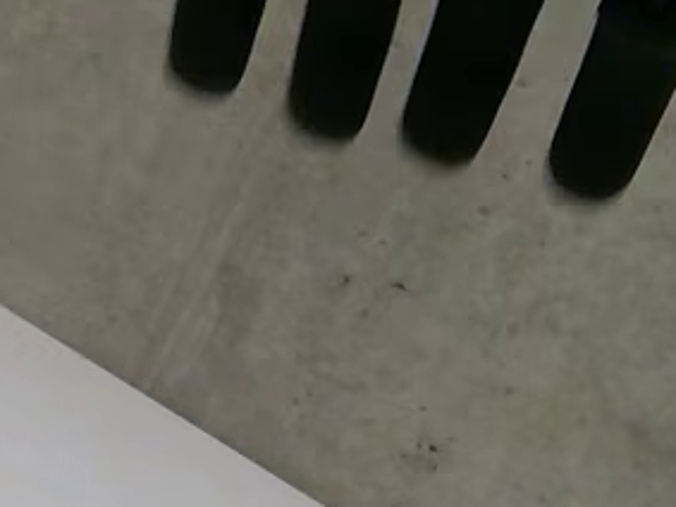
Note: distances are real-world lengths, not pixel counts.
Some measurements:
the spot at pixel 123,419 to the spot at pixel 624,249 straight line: 35.6 cm
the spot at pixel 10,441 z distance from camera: 49.7 cm
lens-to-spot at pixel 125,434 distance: 59.6 cm
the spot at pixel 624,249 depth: 65.9 cm
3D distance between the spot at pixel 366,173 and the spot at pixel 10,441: 32.1 cm
